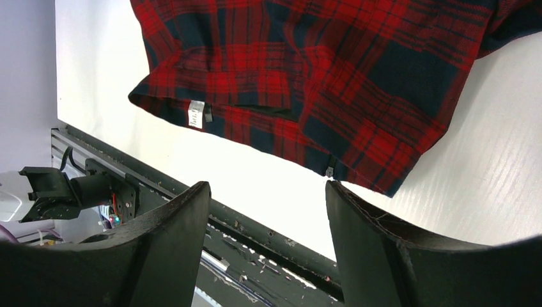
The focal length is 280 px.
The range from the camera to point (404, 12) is 22.3 cm.
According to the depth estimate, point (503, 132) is 21.0 cm from the camera.
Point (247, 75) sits 33.2 cm from the camera.
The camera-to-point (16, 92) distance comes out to 63.6 cm.
